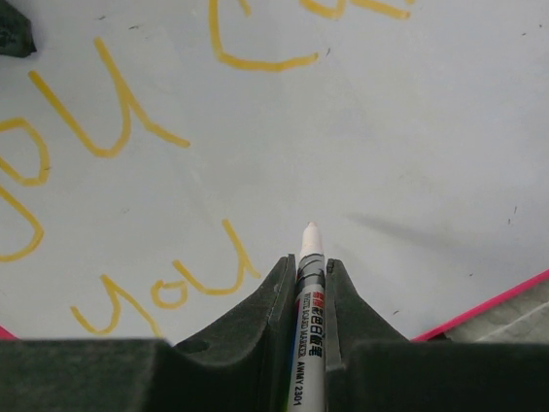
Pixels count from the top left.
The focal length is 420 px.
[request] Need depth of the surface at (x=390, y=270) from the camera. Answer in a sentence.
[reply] From the viewpoint of this photo, the surface at (x=390, y=270) is 24.0 cm away.
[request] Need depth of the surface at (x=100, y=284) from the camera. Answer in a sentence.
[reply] From the viewpoint of this photo, the surface at (x=100, y=284) is 22.8 cm away.
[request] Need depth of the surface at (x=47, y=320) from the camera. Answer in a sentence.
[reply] From the viewpoint of this photo, the surface at (x=47, y=320) is 23.6 cm away.
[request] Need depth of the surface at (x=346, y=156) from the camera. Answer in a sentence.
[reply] From the viewpoint of this photo, the surface at (x=346, y=156) is 20.5 cm away.
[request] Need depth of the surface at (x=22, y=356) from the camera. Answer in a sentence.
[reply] From the viewpoint of this photo, the surface at (x=22, y=356) is 3.6 cm away.
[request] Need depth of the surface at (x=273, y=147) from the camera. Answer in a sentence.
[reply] From the viewpoint of this photo, the surface at (x=273, y=147) is 20.1 cm away.
